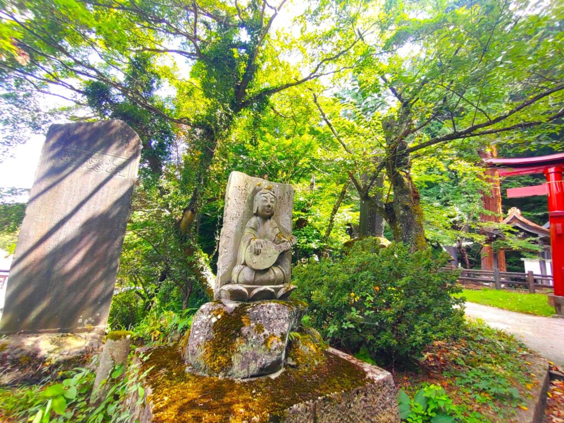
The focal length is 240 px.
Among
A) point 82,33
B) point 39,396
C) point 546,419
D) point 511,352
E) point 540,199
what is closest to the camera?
point 39,396

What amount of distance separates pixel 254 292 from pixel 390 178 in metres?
4.67

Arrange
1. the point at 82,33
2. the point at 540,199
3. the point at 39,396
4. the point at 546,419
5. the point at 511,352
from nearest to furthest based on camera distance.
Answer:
the point at 39,396
the point at 546,419
the point at 511,352
the point at 82,33
the point at 540,199

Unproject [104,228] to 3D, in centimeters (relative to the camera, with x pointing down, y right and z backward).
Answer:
(24, -258, -353)

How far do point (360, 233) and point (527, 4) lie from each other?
549 centimetres

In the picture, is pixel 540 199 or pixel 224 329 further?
pixel 540 199

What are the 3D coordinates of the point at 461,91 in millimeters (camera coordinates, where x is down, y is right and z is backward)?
(-1960, 2920, -3965)

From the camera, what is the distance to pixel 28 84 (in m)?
5.71

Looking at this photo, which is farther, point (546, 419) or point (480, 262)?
point (480, 262)

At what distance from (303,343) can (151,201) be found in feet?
17.1

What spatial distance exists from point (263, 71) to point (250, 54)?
72cm

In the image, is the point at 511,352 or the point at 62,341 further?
the point at 511,352

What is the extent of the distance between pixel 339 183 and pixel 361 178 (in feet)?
2.36

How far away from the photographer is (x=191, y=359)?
6.87 feet

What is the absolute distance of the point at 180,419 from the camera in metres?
1.44

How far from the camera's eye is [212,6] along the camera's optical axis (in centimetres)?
653

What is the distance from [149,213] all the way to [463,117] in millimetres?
7098

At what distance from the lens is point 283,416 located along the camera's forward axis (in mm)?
1578

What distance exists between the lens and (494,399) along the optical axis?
2670mm

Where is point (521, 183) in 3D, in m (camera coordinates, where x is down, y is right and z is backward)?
(-1.66, 14.01, -14.22)

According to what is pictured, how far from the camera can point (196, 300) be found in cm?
580

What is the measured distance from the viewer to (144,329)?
377 cm

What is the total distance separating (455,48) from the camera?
3.75 metres
